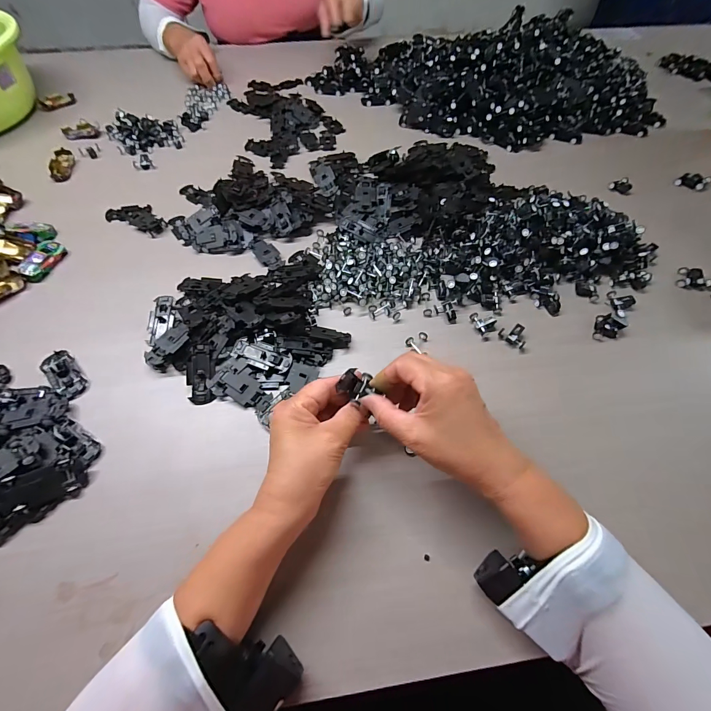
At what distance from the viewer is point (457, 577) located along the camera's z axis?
0.954ft

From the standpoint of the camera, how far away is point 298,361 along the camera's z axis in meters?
0.384

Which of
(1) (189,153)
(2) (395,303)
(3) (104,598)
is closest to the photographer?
(3) (104,598)

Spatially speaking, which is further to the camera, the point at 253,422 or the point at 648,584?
the point at 253,422

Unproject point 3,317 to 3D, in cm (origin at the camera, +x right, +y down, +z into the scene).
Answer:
(-44.8, -4.8, 43.8)

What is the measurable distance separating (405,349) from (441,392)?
0.497 ft

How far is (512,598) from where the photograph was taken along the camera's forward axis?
0.253 meters

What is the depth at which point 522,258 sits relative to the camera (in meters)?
0.442

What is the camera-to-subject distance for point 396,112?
687mm

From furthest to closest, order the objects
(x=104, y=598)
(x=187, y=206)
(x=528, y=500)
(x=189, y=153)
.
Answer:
(x=189, y=153) > (x=187, y=206) > (x=104, y=598) > (x=528, y=500)

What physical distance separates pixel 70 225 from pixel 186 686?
59.5 centimetres

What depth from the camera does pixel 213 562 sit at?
24.0 centimetres

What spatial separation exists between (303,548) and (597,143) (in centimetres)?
81.4

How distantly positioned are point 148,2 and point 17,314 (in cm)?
82.0

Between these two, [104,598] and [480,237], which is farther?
[480,237]

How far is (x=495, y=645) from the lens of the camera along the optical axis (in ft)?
0.868

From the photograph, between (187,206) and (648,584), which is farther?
(187,206)

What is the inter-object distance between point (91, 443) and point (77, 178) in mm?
485

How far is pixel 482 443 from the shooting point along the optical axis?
25.3cm

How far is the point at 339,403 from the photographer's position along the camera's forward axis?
322 millimetres

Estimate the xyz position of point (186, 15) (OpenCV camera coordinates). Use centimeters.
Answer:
(-40.8, -82.0, 83.1)

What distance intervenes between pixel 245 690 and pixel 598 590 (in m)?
0.242

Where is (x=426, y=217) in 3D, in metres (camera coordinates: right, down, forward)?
(0.100, -0.194, 0.485)
